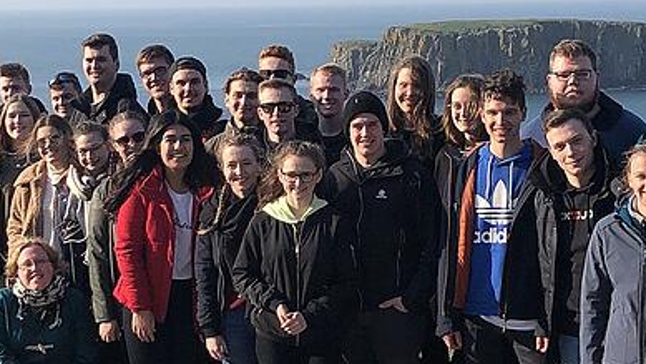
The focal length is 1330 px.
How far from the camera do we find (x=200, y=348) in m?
6.57

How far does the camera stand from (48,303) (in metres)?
6.84

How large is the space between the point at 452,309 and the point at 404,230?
0.42m

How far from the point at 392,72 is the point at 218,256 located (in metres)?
1.22

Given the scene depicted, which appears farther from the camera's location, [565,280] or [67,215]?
[67,215]

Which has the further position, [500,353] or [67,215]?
[67,215]

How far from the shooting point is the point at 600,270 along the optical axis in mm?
5280

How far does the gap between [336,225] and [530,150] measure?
3.00 feet

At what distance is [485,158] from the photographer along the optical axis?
589 cm

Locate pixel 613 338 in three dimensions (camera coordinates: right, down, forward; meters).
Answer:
(1.14, 0.61, 5.22)

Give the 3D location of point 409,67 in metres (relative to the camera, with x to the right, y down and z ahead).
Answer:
(0.41, -0.54, 6.31)

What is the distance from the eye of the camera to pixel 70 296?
6878mm

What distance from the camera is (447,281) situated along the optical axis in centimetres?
593

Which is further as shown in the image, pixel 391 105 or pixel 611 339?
pixel 391 105

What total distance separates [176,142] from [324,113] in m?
0.81

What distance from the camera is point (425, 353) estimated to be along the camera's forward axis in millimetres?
6704

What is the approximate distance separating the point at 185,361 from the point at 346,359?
3.07 feet

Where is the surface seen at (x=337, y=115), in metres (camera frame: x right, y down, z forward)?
(0.08, -0.34, 6.75)

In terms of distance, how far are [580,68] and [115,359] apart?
290 centimetres

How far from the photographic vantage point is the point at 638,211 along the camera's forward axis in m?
5.21

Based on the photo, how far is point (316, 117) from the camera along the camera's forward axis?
6.82 meters
